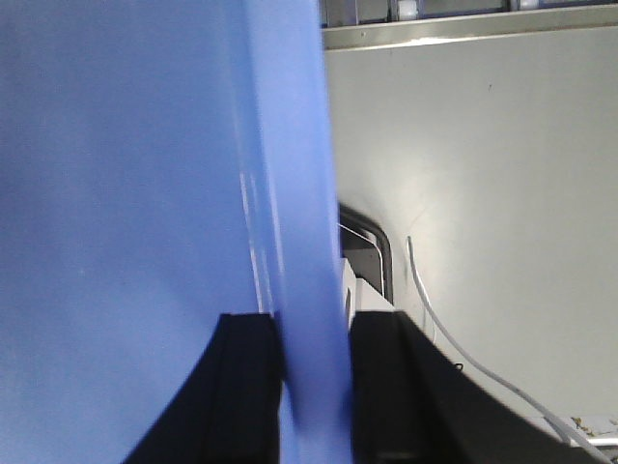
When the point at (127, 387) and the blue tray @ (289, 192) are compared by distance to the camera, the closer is the blue tray @ (289, 192).
